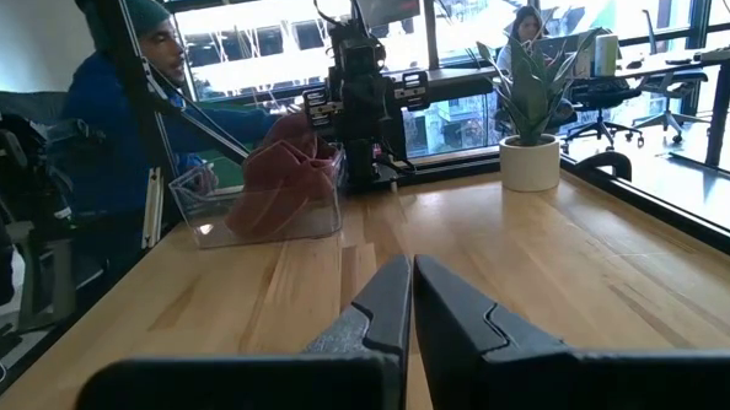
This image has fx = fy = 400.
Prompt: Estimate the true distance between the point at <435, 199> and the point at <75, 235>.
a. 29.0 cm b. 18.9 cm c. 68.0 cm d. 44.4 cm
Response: c

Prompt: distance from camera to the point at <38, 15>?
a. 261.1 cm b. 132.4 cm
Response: a

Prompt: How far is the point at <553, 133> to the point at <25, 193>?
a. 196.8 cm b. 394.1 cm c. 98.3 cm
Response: c

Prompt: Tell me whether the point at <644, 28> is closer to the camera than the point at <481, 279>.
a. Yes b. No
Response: b

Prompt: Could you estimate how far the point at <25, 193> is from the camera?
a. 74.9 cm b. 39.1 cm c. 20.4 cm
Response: a

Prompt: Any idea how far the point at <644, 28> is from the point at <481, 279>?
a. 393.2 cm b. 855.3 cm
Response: a

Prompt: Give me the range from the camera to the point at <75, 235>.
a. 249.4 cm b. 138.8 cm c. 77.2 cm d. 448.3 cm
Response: c

